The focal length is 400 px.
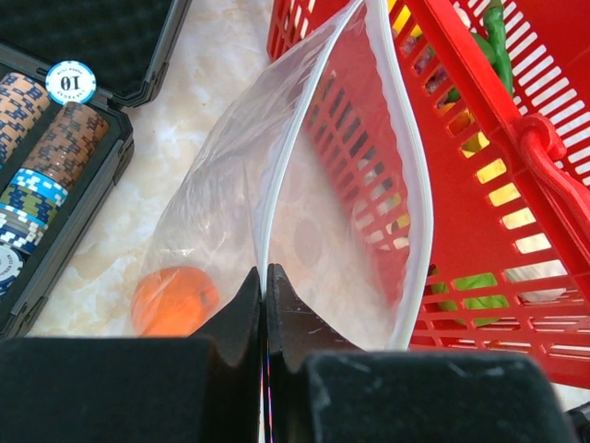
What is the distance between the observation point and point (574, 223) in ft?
0.630

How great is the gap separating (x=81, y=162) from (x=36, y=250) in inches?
2.96

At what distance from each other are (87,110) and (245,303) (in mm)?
278

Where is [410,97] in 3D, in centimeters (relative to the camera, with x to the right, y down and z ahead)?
(7.5, -8.1, 26.5)

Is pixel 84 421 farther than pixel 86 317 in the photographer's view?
No

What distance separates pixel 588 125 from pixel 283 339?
1.610 feet

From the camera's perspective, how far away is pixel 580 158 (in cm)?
45.3

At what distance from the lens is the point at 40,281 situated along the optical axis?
0.275m

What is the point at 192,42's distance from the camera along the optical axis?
1.470 feet

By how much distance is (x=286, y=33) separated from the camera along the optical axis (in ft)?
1.306

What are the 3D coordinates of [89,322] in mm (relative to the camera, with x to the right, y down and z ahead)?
(-170, 84, 318)

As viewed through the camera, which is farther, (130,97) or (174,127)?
(174,127)

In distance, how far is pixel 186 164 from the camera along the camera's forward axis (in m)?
0.394

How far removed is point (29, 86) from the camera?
0.300 metres

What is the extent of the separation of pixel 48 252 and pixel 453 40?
296 mm

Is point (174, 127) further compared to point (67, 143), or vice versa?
point (174, 127)

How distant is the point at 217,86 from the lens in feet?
1.436
